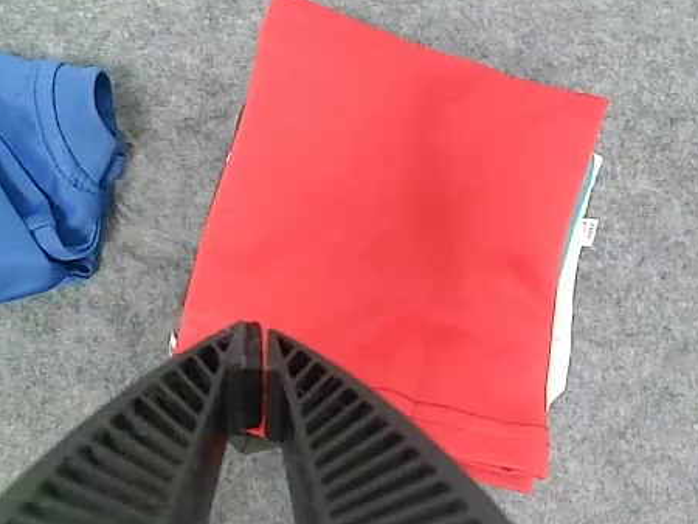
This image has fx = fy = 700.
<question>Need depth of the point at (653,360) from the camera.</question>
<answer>0.389 m.</answer>
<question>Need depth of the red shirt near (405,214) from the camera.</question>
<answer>0.285 m.</answer>
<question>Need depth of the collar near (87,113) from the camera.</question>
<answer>0.284 m.</answer>
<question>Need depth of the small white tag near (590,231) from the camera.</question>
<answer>0.353 m.</answer>
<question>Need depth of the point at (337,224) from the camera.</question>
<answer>0.275 m.</answer>
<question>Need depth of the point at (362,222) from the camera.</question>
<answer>0.279 m.</answer>
